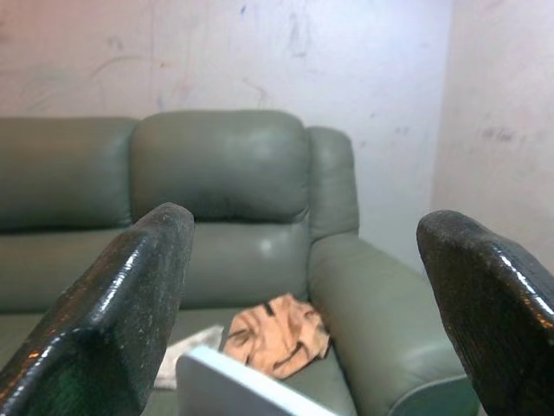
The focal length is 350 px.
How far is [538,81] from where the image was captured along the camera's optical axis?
0.842 meters

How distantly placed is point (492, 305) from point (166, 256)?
0.066 meters

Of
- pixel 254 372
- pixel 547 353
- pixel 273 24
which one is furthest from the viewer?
pixel 273 24

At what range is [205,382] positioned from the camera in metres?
0.437

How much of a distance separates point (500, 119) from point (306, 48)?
2.132 ft

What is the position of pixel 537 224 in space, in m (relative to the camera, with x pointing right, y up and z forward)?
(0.636, -0.050, 0.846)

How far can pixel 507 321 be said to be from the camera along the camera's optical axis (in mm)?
62

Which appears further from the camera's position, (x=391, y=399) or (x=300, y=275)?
(x=300, y=275)

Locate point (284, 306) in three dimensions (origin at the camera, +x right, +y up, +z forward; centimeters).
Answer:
(2.2, -26.0, 88.9)

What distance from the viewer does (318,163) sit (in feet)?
3.554

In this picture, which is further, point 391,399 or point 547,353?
point 391,399

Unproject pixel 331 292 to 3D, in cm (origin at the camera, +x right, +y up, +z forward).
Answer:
(13.6, -21.5, 84.9)

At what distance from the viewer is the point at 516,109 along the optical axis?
2.988 ft

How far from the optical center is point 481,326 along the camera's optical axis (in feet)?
0.230

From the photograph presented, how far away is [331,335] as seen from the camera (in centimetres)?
80.0

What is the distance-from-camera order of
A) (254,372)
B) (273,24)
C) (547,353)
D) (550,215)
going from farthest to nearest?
(273,24) > (550,215) > (254,372) > (547,353)

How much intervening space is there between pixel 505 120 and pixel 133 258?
3.676 ft

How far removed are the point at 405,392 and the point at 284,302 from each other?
396 millimetres

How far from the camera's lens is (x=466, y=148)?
44.41 inches

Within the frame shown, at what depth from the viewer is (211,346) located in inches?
31.67

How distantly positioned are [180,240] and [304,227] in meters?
0.968

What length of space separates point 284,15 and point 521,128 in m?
0.807

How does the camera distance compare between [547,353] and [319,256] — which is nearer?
[547,353]
